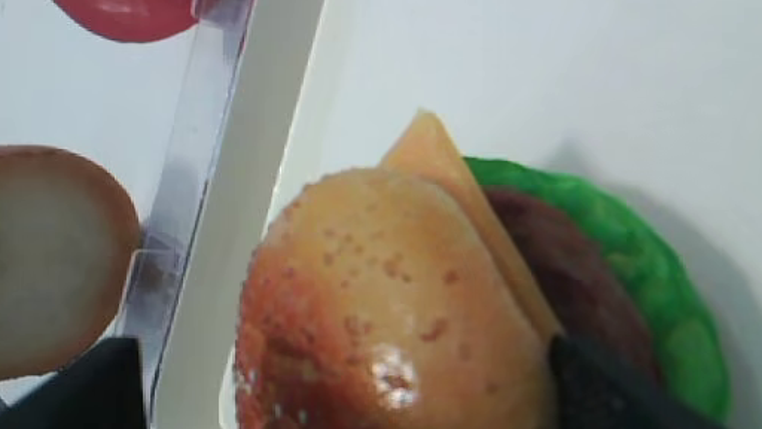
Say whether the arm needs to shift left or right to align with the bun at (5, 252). Easy: left.
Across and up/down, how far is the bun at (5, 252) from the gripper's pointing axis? Move 125 millimeters left and 39 millimeters down.
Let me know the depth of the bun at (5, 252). About 272 millimeters from the camera.
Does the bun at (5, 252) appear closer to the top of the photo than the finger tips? Yes.
